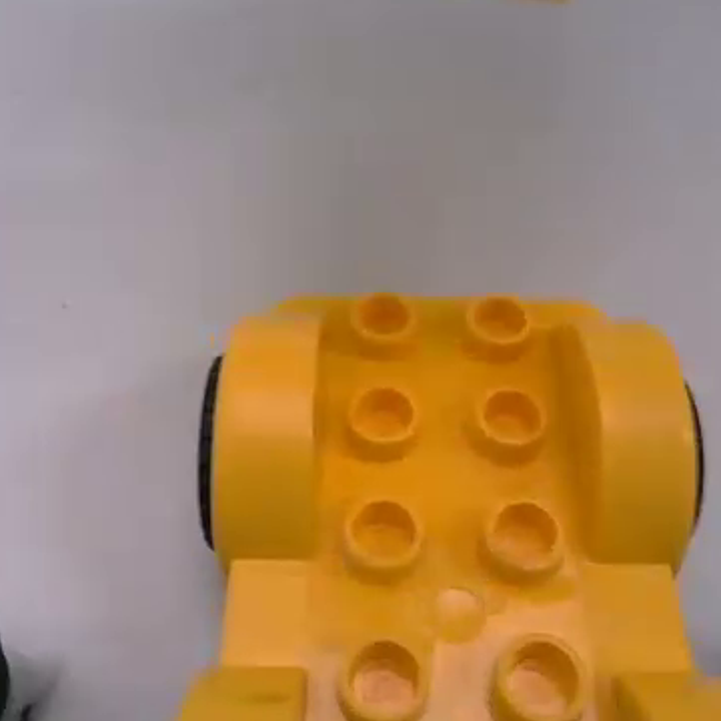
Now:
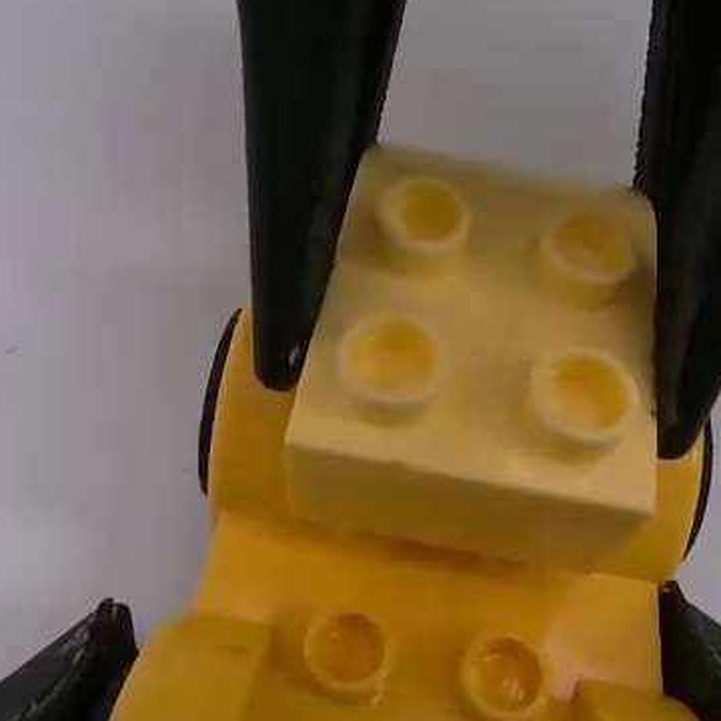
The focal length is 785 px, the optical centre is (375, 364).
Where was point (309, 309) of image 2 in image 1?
moved
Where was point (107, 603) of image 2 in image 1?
on the gripper
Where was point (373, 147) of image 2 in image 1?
moved
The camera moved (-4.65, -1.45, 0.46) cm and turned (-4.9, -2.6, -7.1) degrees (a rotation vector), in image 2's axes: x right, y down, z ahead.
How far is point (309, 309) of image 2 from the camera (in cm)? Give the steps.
In image 1: it moved, so can't triangulate
Depth by eye ≈ 7.6 cm
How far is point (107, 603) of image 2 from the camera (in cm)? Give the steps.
In image 1: it moves with the camera, so can't triangulate
Depth by eye ≈ 9.0 cm
